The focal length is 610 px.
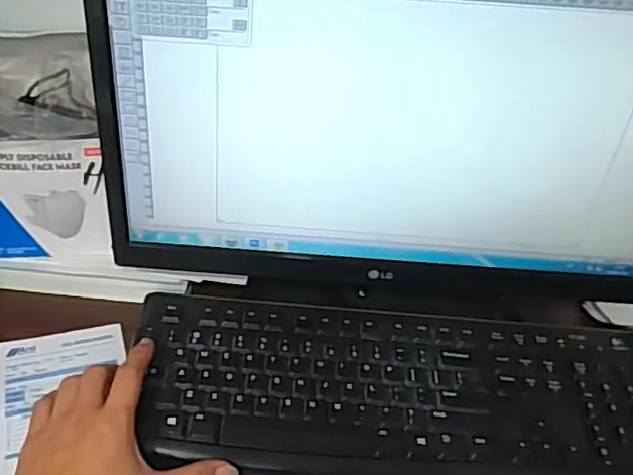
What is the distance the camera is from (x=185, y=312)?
1.719 feet

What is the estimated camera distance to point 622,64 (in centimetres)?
42.2

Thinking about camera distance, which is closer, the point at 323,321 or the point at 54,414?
the point at 54,414

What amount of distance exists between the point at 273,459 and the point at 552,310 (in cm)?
34.3

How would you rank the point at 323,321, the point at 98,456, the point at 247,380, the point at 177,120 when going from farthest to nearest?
the point at 323,321
the point at 247,380
the point at 177,120
the point at 98,456

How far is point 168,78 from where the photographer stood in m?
0.415

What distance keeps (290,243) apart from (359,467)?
177 mm

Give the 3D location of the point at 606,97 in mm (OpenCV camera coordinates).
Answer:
(193, -93, 434)

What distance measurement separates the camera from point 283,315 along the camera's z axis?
0.532 meters

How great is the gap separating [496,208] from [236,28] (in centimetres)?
23.8

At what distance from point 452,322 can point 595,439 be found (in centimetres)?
13.9

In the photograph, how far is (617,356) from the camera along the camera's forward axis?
53.6cm

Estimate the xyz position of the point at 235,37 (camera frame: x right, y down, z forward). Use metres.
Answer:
(-0.054, -0.129, 0.401)

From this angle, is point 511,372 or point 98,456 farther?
point 511,372

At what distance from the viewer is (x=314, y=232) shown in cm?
49.7

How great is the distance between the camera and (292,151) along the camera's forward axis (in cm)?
48.4

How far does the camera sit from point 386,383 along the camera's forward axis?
0.490 m

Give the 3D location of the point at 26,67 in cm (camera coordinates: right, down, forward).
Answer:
(-24.4, -14.2, 50.2)

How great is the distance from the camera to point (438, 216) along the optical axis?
0.499 metres

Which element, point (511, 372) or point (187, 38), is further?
point (511, 372)

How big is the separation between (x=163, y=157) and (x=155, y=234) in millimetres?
70

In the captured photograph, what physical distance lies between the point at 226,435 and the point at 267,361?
71 mm

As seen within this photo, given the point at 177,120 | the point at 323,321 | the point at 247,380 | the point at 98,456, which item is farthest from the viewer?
the point at 323,321
